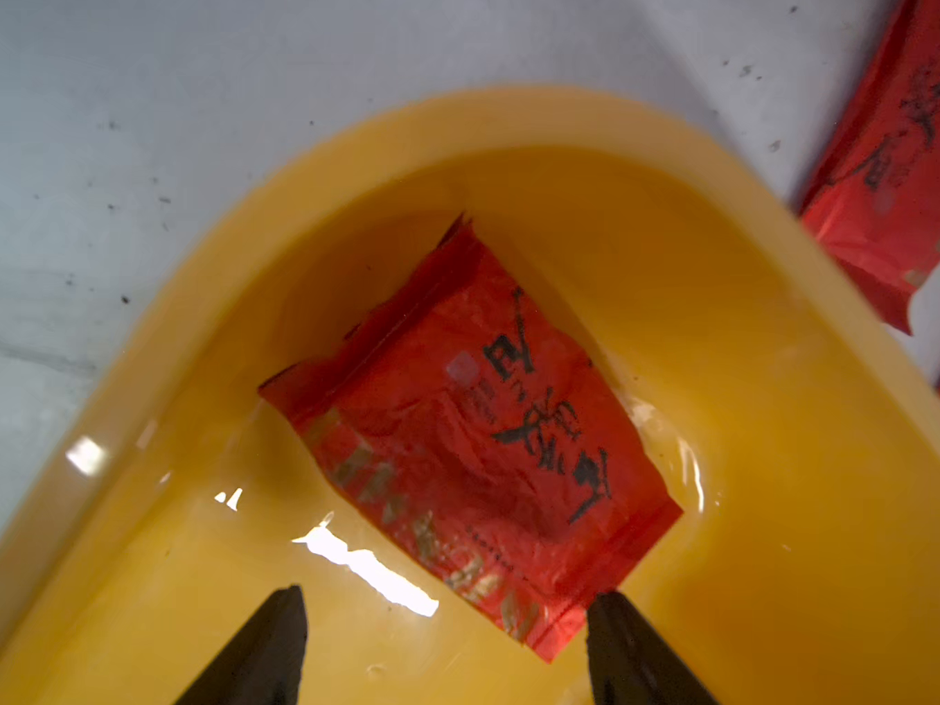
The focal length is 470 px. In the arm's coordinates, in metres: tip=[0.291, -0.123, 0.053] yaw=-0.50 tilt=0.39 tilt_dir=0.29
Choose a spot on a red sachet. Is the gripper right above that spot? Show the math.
Red sachet: at (461, 421)
Going straight down, the gripper lands at: (441, 585)
Offset right in the image ≈ 0.005 m
Offset up in the image ≈ 0.037 m
Image right, in the arm's axes = (cos(yaw), sin(yaw)) = (cos(-0.50), sin(-0.50)) = (0.878, -0.479)
Image up, in the arm's axes = (-sin(yaw), cos(yaw)) = (0.479, 0.878)
Move = offset right × image right + offset up × image up = 0.005 × (0.878, -0.479) + 0.037 × (0.479, 0.878) = (0.022, 0.030) m
Target = tip + move = (0.291, -0.123) + (0.022, 0.030) = (0.313, -0.093) m
Distance to move = √(0.022² + 0.030²) = 0.037 m
Lined up (within 0.02 m)? 0.037 ≥ 0.02, so no
